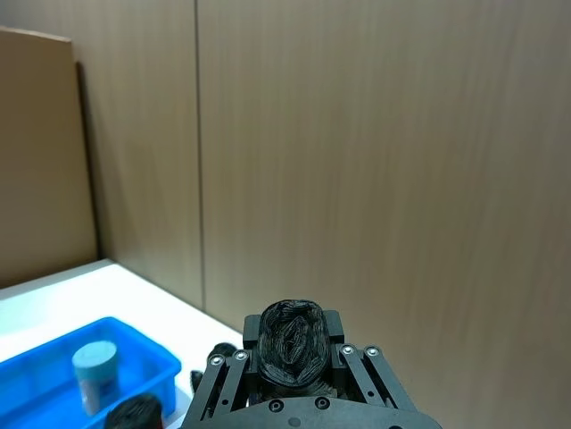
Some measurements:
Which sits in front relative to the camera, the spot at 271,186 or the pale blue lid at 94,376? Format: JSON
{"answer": "pale blue lid at 94,376"}

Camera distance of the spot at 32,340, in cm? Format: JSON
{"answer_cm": 58.2}

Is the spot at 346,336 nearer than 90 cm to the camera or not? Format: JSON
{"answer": true}

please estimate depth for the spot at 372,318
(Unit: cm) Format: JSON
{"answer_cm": 45.0}

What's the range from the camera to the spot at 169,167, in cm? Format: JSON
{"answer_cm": 65.2}

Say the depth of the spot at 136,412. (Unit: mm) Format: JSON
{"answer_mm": 260}

